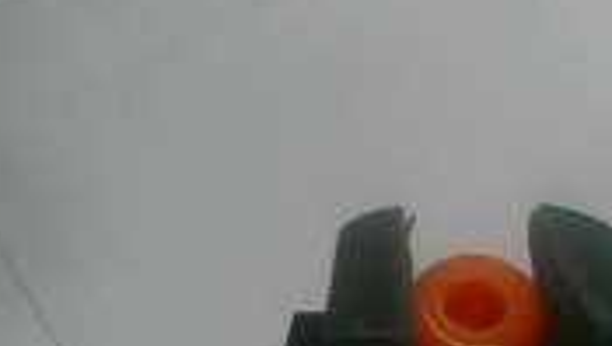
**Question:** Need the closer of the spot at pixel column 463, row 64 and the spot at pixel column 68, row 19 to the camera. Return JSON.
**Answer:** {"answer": "spot at pixel column 463, row 64"}

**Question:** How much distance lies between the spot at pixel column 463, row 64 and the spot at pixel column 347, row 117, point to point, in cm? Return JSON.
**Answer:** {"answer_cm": 5.0}

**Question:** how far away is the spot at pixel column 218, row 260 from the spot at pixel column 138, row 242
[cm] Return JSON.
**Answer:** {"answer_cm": 3.1}

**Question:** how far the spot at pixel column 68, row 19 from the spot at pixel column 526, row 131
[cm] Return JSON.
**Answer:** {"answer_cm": 24.6}

